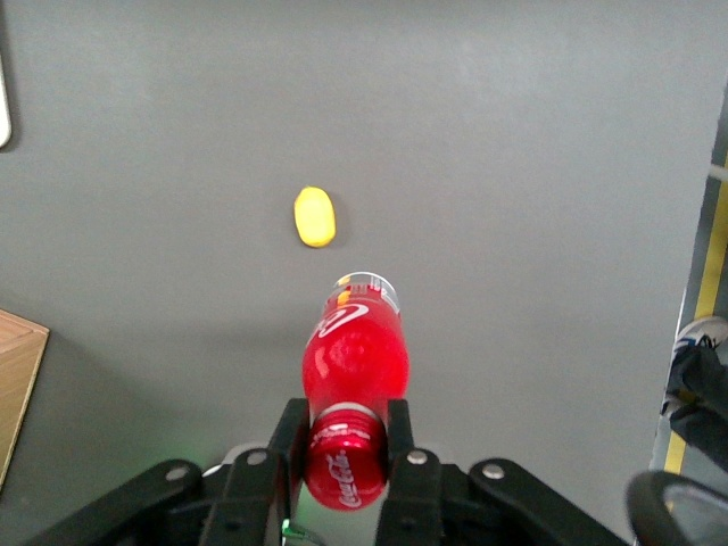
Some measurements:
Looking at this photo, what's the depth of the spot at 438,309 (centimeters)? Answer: 65.1 cm
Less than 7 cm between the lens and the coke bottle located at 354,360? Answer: no
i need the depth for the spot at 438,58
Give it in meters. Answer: 0.575 m
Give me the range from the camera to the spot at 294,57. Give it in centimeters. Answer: 57.9 cm
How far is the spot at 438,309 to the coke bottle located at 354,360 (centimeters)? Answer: 48.6 cm
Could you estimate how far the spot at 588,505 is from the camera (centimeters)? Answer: 72.2 cm
